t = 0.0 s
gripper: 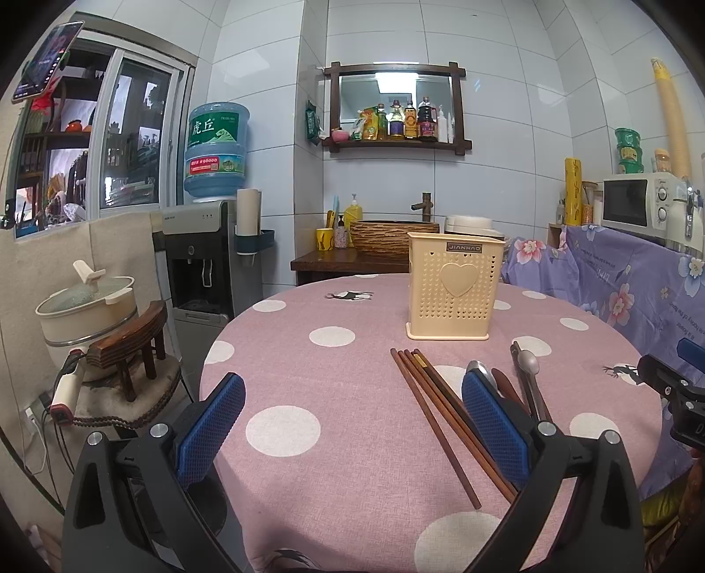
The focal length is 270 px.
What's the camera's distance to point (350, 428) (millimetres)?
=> Depth: 228 millimetres.
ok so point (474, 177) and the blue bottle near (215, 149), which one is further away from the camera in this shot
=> I'd go with point (474, 177).
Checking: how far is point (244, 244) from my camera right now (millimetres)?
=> I'd say 888 millimetres.
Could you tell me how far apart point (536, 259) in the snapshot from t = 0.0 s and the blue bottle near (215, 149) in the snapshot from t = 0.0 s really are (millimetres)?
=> Just about 1256 millimetres.
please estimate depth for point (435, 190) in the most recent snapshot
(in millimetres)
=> About 1288 millimetres from the camera.
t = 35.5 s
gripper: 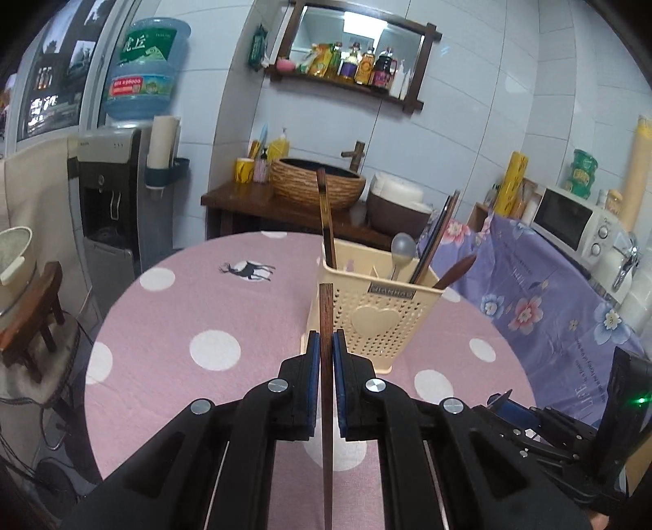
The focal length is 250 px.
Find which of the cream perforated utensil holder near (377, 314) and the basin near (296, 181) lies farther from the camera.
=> The basin.
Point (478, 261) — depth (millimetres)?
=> Looks like 869 millimetres.
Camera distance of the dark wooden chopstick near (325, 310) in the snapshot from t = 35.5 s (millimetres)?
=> Looks like 116 millimetres.
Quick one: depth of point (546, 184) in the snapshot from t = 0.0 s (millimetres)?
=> 1137 millimetres.
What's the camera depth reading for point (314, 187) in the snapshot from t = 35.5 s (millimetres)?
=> Close to 811 millimetres.
